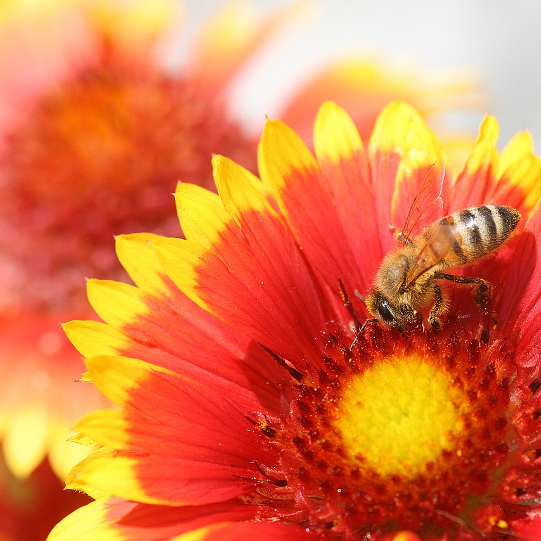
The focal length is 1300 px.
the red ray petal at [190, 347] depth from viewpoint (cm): 10.4
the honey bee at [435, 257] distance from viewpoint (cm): 11.5
